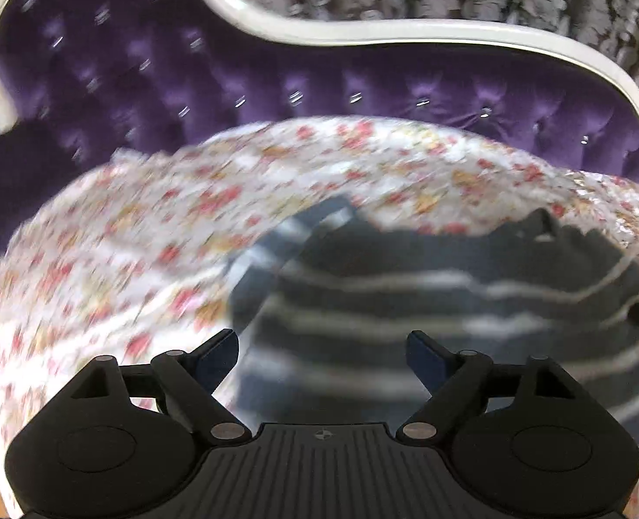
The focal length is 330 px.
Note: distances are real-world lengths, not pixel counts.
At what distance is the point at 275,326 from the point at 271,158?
0.252 meters

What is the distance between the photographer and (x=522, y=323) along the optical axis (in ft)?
0.626

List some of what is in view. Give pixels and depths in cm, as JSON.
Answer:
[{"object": "striped garment", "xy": [435, 302], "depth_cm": 21.9}]

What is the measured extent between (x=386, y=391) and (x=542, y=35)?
1.712 ft

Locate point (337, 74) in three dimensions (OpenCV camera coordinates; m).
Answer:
(0.026, -0.274, 0.427)

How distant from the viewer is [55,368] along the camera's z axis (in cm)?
20.6

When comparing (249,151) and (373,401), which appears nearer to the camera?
(373,401)

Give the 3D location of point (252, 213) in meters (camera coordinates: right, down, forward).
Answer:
(-0.069, -0.047, 0.327)

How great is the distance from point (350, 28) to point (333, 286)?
0.398 m

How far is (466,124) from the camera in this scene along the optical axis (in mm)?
407

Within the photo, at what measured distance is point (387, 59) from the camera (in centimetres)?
39.7

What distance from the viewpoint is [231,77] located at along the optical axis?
1.456 feet

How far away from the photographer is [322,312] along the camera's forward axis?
0.728ft

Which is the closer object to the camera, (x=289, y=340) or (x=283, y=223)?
(x=289, y=340)

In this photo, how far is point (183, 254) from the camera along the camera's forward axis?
0.947 feet

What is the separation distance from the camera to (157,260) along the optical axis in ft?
0.938

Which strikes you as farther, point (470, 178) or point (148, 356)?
point (470, 178)

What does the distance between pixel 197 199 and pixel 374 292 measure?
24.0 cm
